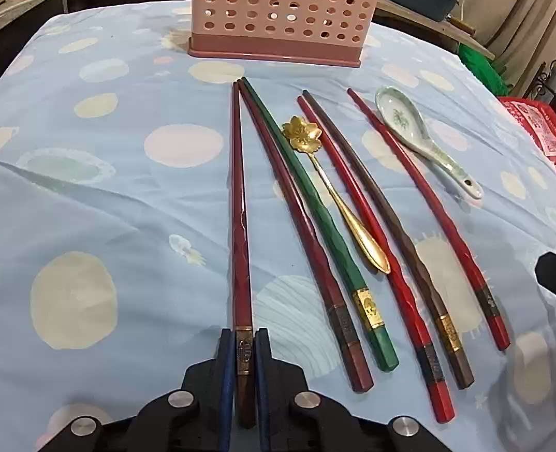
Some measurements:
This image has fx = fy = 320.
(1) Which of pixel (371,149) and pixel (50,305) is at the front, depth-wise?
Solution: The nearer one is pixel (50,305).
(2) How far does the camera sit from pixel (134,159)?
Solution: Close to 7 in.
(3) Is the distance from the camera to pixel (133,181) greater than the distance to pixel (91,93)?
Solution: no
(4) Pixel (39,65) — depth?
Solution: About 10 in from the camera.
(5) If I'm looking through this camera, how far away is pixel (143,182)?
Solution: Looks like 6 in.
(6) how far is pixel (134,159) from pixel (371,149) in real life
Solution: Around 6 in.
